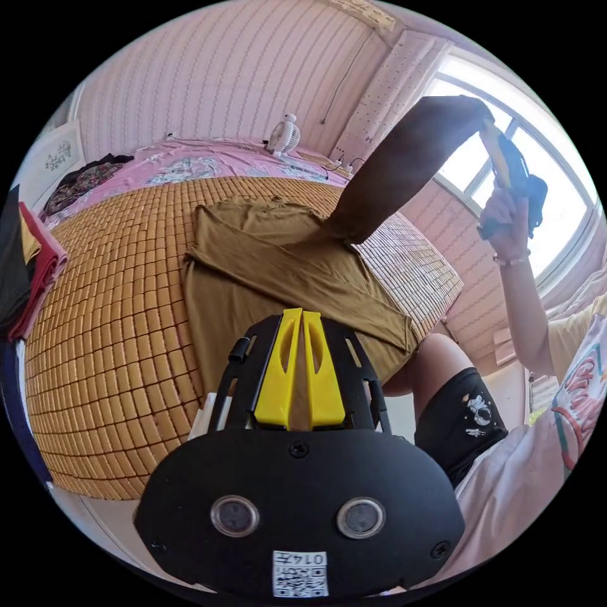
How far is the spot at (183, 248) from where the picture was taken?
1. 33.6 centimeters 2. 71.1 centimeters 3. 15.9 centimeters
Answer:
1. 33.6 centimeters
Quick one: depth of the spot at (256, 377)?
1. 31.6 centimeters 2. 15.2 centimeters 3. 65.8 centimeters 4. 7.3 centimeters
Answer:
4. 7.3 centimeters
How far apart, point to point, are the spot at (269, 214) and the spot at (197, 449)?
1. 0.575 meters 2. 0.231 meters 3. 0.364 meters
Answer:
1. 0.575 meters
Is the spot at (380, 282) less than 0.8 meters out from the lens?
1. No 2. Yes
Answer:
2. Yes
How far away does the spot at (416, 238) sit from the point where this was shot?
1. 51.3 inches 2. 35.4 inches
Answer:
2. 35.4 inches
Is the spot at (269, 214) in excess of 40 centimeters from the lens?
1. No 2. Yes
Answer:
2. Yes
